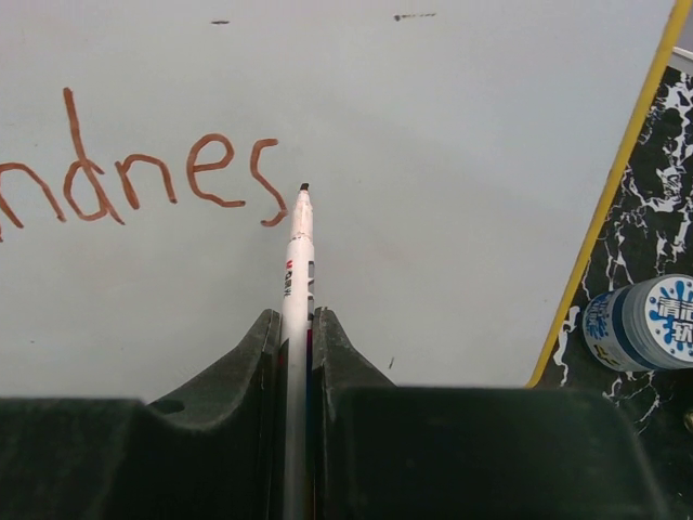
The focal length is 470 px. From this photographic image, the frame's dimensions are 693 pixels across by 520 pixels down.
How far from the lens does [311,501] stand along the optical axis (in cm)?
9.6

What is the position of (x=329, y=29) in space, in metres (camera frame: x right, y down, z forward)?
(-0.006, -0.084, 0.171)

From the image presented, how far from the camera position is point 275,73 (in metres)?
0.178

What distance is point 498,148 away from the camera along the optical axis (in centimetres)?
21.1

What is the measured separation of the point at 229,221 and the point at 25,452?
188 mm

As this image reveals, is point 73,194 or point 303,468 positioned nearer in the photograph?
point 303,468

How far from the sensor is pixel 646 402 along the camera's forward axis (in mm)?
379

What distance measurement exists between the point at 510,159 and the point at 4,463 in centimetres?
21.7

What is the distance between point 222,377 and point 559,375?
0.351 meters

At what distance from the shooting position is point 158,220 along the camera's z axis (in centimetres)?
20.7

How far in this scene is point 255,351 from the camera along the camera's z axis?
103 mm

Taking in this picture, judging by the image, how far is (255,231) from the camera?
21.8 cm

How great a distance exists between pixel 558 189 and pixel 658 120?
1.013 feet

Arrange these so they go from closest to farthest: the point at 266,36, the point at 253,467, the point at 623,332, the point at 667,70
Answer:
the point at 253,467 → the point at 266,36 → the point at 623,332 → the point at 667,70

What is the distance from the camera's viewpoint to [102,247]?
0.211 meters

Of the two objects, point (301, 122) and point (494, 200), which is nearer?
point (301, 122)

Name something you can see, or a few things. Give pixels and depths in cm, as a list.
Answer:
- slim white marker (299, 261): 15.7 cm
- dark red handwritten lettering (69, 174): 18.8 cm
- small round blue-and-white tub (658, 323): 32.1 cm

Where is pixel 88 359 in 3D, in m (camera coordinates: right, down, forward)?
(-0.144, 0.055, 0.252)
